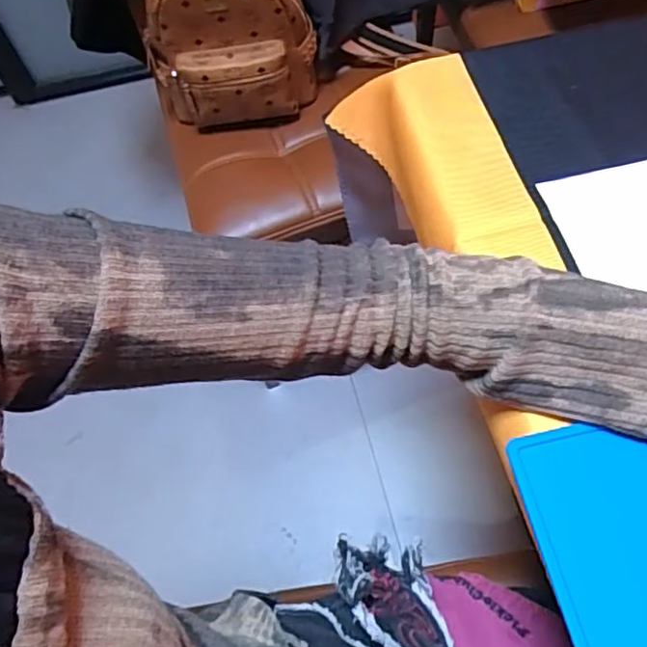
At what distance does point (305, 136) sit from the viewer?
92.7 cm

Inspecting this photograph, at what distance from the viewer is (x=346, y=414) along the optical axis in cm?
116.7

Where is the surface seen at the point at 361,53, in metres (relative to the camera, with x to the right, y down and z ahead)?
(0.061, -0.438, 1.000)

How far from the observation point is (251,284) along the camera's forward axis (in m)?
0.299

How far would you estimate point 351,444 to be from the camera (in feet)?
3.770

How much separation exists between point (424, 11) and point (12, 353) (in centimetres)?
103.1

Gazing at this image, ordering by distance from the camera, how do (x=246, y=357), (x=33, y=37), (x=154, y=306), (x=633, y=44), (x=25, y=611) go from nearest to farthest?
1. (x=25, y=611)
2. (x=154, y=306)
3. (x=246, y=357)
4. (x=633, y=44)
5. (x=33, y=37)

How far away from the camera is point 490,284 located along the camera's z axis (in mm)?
331

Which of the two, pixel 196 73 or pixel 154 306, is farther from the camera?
pixel 196 73

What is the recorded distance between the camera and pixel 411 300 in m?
0.339

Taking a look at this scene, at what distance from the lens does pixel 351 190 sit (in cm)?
67.4

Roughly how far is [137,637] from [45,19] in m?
1.665

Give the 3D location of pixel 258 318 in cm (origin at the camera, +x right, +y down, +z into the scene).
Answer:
(-3.0, -0.3, 30.2)

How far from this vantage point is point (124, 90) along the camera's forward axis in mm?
1757

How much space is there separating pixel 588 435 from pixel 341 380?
84.8 cm

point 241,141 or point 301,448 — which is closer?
point 241,141

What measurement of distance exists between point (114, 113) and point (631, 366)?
5.852ft

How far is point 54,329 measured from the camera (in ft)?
0.822

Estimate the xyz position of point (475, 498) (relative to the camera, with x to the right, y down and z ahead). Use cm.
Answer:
(25.8, 29.4, 108.2)

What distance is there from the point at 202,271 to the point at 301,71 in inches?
26.97

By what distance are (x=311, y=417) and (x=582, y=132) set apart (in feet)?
2.669

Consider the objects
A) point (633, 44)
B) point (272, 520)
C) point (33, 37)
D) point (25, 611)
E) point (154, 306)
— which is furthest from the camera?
point (33, 37)

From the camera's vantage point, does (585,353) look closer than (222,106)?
Yes
